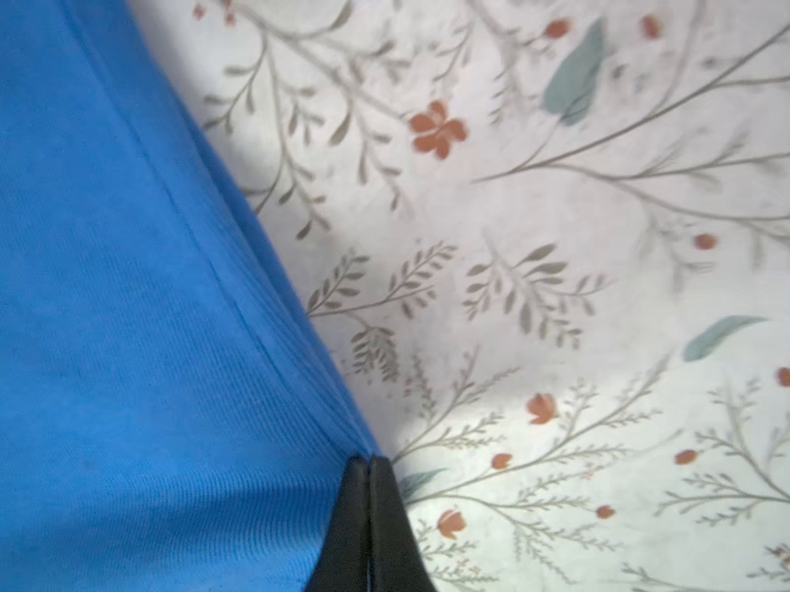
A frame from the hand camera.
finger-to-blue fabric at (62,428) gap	0.105 metres
